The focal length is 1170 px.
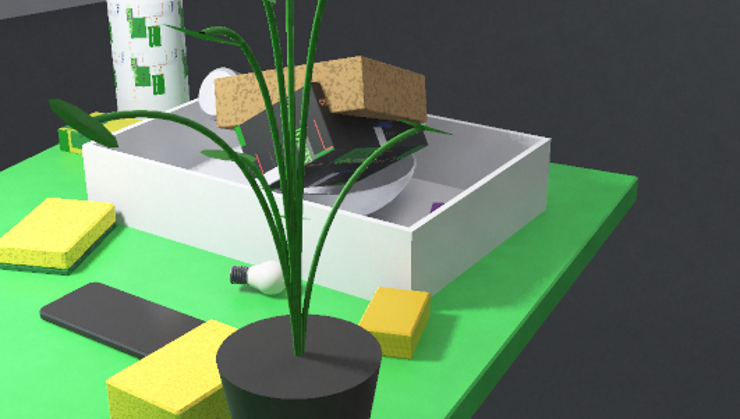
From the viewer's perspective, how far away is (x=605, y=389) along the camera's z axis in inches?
82.60

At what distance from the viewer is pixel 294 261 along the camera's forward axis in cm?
70.6

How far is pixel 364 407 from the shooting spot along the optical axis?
0.725 m

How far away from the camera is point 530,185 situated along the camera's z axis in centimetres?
113.8

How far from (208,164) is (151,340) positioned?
0.398 m

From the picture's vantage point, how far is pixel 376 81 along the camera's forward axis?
106.3 cm

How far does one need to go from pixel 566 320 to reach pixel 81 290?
1474 mm

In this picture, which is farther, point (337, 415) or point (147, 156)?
point (147, 156)

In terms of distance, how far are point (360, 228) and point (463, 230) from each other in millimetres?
104

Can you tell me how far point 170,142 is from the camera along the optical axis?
1.249 metres

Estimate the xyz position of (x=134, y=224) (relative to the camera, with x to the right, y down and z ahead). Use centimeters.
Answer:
(-23.2, 1.5, 114.4)

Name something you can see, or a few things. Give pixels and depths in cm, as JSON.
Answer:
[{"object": "block", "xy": [397, 320], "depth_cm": 92.5}, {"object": "bulb", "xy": [259, 277], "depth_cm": 100.2}, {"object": "sponge", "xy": [174, 394], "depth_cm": 79.6}]

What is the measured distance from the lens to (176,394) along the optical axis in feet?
2.612

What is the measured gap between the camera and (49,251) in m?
1.043

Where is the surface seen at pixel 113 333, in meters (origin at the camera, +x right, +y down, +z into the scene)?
(-0.207, 0.100, 0.938)

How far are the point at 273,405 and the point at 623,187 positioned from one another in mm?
644
